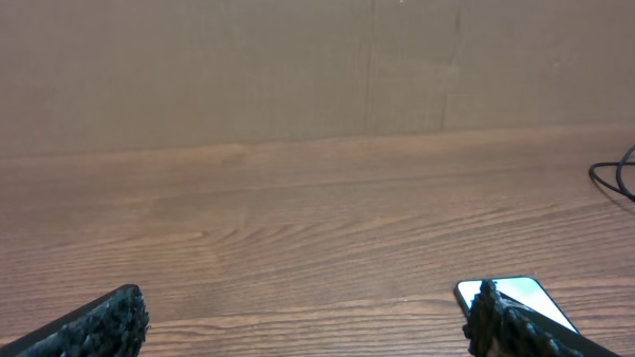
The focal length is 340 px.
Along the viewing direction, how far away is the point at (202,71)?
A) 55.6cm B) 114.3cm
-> A)
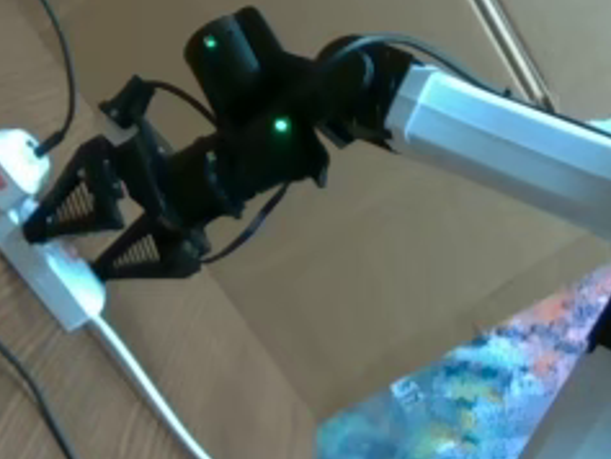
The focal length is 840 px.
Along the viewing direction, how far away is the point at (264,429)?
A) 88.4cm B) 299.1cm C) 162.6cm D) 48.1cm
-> A)
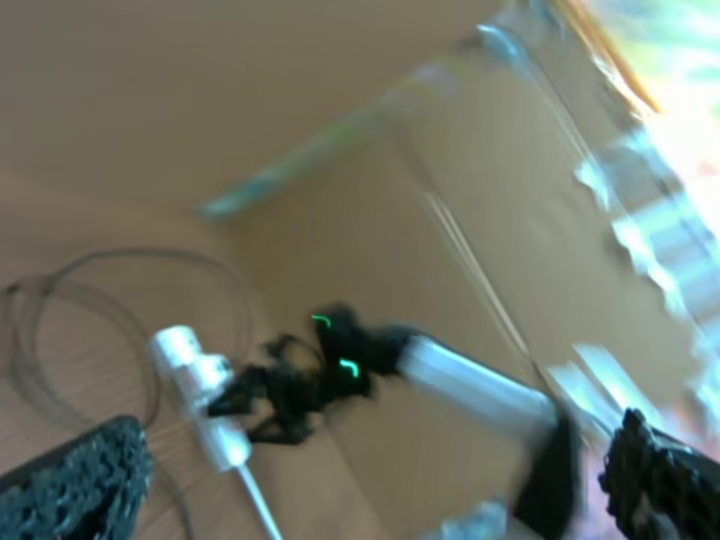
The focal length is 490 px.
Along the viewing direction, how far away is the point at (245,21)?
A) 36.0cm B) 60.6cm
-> B)
